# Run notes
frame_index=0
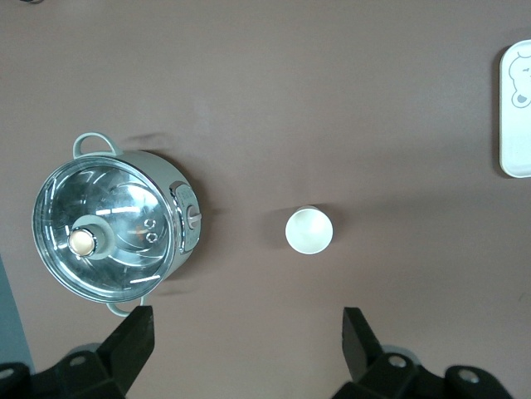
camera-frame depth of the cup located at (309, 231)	0.533 m.
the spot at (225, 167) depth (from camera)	0.607 m.
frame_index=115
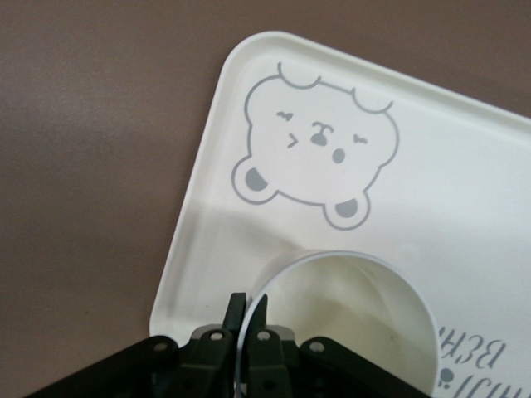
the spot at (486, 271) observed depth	0.224 m.
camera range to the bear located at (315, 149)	0.207 m.
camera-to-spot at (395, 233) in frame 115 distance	0.216 m.
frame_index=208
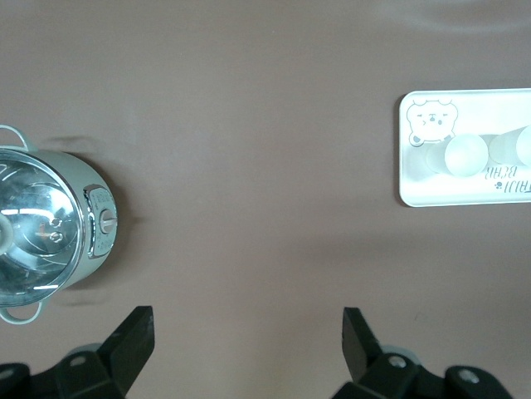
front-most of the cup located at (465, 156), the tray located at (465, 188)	The cup.
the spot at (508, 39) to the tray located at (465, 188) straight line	0.298 m.
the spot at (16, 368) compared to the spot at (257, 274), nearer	The spot at (16, 368).
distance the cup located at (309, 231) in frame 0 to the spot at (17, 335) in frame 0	0.708 m.
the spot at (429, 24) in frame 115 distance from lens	0.209 m.
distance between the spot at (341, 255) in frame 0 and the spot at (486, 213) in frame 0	0.269 m.
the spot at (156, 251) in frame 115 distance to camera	0.209 m.
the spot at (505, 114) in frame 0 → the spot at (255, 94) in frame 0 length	0.429 m.
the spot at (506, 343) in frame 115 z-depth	0.231 m.
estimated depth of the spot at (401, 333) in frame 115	0.152 m.
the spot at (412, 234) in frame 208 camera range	0.643 m.
